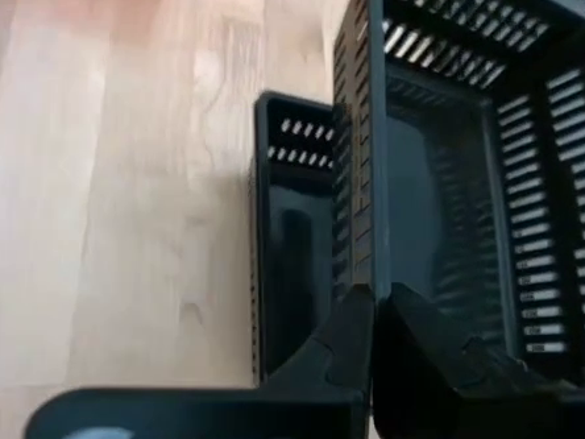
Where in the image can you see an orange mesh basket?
no orange mesh basket visible
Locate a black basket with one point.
column 359, row 256
